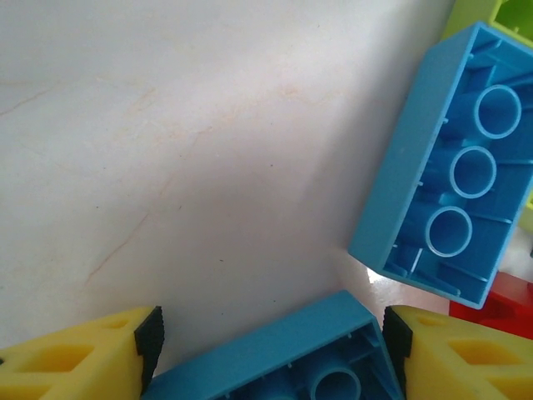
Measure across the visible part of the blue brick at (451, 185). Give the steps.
Real span ~ 6.2 cm
Endpoints: (412, 285), (510, 38)
Span in the image = sqrt((510 - 412)**2 + (285 - 38)**2) = 266 px
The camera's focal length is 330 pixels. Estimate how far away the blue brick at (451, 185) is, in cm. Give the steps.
Distance = focal length * real span / span in the image = 330 * 6.2 / 266 = 7.7 cm
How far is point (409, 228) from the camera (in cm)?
8.2
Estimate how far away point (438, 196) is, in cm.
8.2
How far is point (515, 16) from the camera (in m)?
0.084
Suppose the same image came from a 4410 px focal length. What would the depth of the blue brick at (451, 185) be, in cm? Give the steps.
Distance = focal length * real span / span in the image = 4410 * 6.2 / 266 = 102.8 cm
